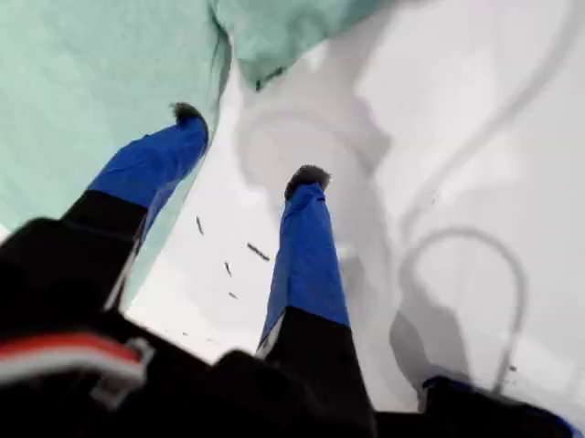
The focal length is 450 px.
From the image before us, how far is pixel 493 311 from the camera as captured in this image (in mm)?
236

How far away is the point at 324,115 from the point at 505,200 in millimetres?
95

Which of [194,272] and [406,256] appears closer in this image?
[406,256]

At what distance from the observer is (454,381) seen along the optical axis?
0.884ft

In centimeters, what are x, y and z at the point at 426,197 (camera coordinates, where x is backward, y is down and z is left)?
(-22.3, -1.1, -6.8)

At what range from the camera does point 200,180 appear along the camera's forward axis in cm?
27.6

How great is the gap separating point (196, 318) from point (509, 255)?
21.5cm

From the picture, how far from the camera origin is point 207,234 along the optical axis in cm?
29.2

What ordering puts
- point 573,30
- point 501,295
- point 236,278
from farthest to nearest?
point 236,278
point 501,295
point 573,30

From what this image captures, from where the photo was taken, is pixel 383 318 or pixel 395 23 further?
pixel 383 318

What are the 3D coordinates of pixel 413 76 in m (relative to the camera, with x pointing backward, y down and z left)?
(-0.202, -0.064, -0.055)

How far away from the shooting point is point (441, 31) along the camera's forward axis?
0.189 meters

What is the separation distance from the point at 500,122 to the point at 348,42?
0.077m

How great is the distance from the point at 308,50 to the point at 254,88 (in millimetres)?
35

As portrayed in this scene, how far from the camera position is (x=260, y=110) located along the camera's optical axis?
0.238m

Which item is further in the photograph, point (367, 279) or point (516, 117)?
point (367, 279)

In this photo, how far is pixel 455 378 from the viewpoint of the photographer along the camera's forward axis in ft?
0.864

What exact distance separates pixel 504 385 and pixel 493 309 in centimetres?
5.0

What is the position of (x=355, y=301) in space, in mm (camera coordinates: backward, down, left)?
(-270, 50, -39)

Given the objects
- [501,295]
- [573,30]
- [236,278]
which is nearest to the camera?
[573,30]

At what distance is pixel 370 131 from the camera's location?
21.9 centimetres

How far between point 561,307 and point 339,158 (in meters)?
0.131

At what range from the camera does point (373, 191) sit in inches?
9.15
